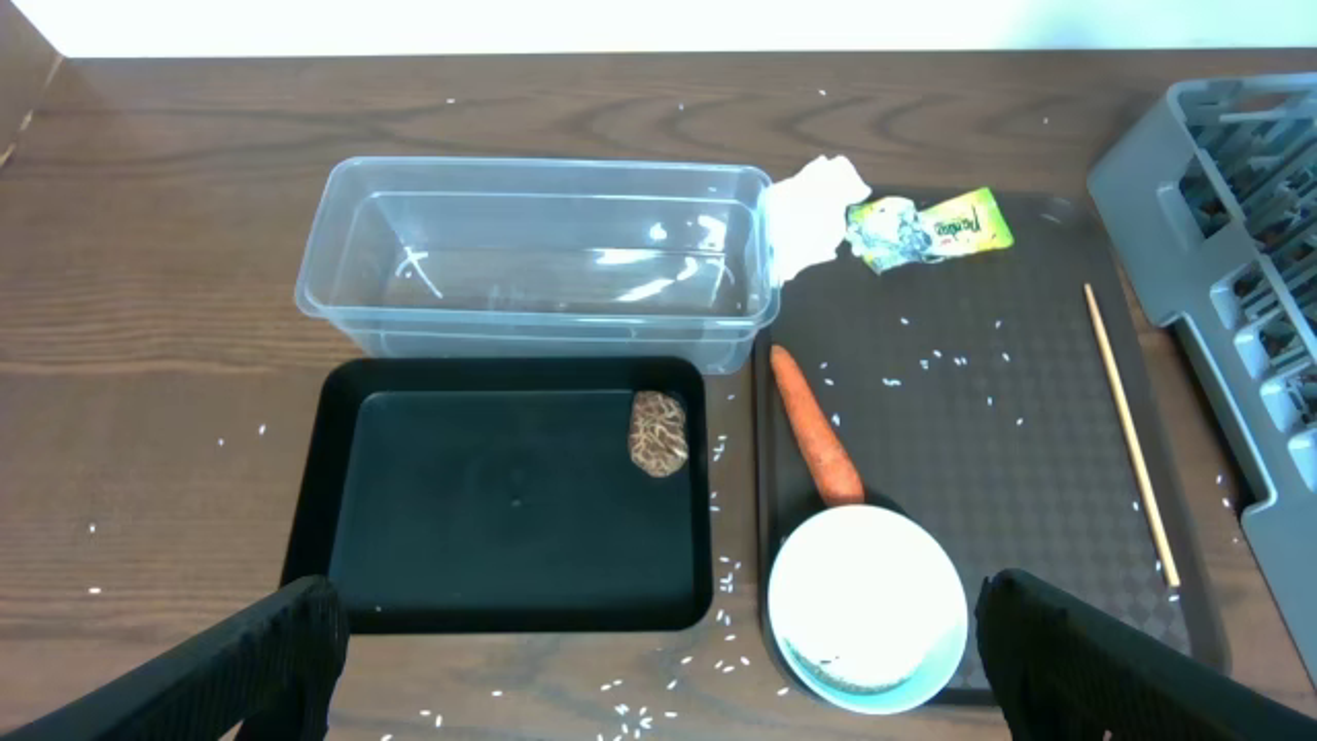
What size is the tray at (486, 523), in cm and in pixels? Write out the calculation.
Physical span ≈ 27.6 cm
Edges: (300, 497), (706, 494)
Apparent span = √((706 - 300)² + (497 - 494)²) = 406 px
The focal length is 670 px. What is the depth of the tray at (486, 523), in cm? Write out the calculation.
Depth = focal length × physical span / apparent span = 670 × 27.6 / 406 = 45.5 cm
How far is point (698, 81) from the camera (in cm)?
65.6
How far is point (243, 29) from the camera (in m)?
0.646
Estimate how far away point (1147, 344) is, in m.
0.533
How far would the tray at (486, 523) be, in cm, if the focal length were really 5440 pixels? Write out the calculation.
Depth = focal length × physical span / apparent span = 5440 × 27.6 / 406 = 369.8 cm
